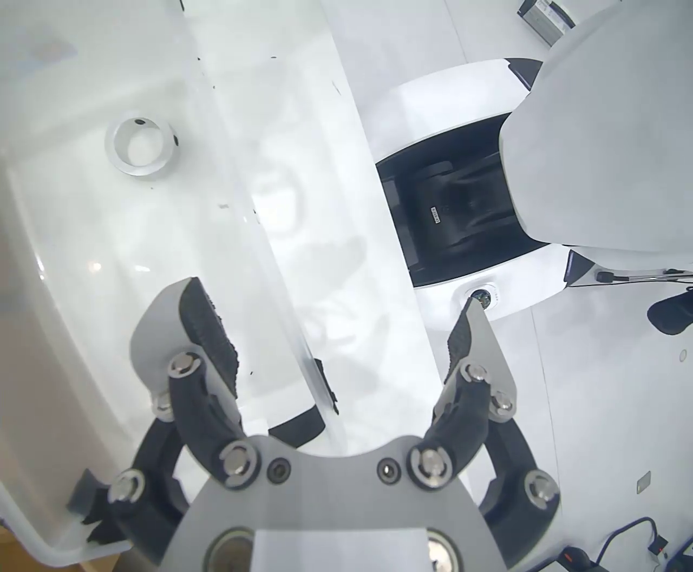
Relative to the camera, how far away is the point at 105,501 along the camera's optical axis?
0.518 ft

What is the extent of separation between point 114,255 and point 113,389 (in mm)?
111

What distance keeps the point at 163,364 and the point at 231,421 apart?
0.028 meters

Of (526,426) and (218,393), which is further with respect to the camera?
(526,426)

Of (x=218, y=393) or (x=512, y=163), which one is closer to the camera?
(x=218, y=393)

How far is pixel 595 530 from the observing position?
124.2 centimetres

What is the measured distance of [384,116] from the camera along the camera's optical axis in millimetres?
524

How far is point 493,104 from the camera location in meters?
0.540

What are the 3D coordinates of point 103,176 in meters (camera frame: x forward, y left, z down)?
(0.189, 0.181, -0.086)

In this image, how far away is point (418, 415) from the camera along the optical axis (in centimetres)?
25.5

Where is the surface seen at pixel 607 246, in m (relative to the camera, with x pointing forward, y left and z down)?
(0.205, -0.231, -0.036)

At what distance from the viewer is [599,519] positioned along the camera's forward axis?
1232mm

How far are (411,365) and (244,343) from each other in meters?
0.156

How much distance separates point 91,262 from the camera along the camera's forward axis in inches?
7.63

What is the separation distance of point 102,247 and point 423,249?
0.621m

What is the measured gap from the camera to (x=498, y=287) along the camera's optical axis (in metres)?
0.559

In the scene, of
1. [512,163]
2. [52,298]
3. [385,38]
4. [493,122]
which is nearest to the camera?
[52,298]

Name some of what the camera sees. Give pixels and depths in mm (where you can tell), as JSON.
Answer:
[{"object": "shiny silver ring", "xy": [141, 147]}, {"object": "white tray", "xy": [81, 304], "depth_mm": 195}]
